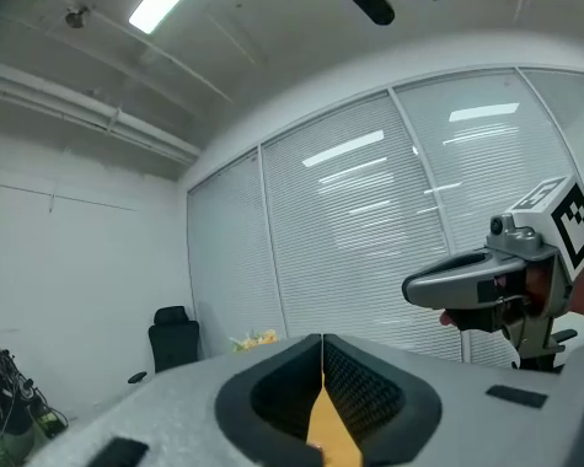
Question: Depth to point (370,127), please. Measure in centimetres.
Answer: ~110.2 cm

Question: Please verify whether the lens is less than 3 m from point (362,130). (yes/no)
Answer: Yes

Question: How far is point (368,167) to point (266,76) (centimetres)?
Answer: ~167.1 cm

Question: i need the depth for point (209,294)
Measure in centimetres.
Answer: ~168.7 cm

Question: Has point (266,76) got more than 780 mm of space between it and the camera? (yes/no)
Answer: Yes

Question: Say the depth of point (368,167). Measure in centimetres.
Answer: ~107.9 cm

